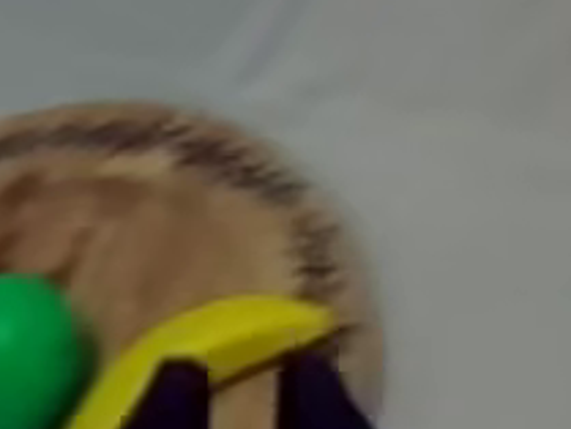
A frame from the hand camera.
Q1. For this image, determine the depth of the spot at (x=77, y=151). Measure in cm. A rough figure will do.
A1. about 54 centimeters

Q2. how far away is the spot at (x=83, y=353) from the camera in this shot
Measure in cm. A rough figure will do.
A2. about 46 centimeters

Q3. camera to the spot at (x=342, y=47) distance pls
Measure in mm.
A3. about 565 millimeters

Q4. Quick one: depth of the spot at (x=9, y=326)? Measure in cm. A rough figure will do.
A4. about 43 centimeters

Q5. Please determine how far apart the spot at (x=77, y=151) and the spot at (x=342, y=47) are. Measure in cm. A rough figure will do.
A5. about 15 centimeters

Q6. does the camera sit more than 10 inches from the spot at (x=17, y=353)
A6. yes

